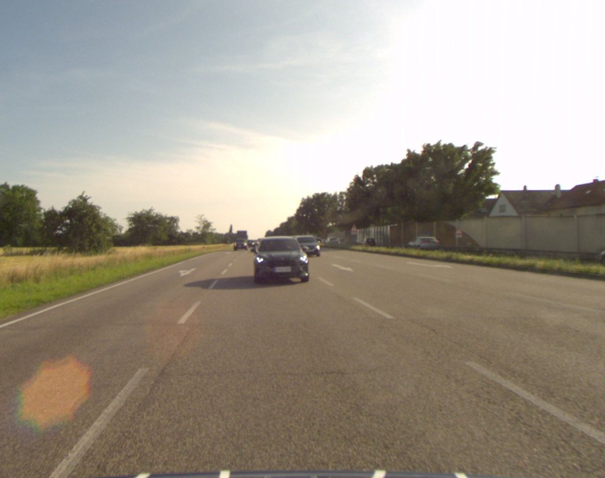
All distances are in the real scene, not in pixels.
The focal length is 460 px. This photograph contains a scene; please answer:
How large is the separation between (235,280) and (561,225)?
93.5ft

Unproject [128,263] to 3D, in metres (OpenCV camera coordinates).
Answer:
(-11.23, 1.58, 27.67)

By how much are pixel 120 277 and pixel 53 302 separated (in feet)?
22.3

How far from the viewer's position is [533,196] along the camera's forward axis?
88.0m

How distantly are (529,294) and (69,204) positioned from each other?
1424 inches

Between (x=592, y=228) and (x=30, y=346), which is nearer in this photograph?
(x=30, y=346)

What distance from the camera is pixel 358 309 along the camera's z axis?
399 inches

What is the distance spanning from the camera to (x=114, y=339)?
7471 millimetres

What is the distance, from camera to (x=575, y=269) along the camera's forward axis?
1645cm

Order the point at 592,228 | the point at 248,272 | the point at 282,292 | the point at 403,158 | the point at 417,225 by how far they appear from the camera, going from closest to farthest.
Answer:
the point at 282,292, the point at 248,272, the point at 592,228, the point at 417,225, the point at 403,158

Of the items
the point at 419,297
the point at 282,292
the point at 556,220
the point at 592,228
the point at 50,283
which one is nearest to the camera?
the point at 419,297

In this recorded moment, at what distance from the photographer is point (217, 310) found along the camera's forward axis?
1016 centimetres

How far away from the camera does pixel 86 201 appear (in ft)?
125

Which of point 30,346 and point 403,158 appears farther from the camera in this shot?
point 403,158

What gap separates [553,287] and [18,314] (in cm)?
1349

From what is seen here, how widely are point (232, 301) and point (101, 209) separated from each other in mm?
31425

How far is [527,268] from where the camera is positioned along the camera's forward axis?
61.1ft

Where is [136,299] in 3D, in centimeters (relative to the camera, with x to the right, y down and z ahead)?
(-478, 174, 1239)

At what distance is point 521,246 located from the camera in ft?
125

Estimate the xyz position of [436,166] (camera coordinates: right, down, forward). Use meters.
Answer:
(16.85, -9.59, 64.84)

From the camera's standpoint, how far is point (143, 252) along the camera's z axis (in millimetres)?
32464

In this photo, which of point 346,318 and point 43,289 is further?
point 43,289

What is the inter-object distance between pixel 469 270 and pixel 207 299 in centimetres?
1067
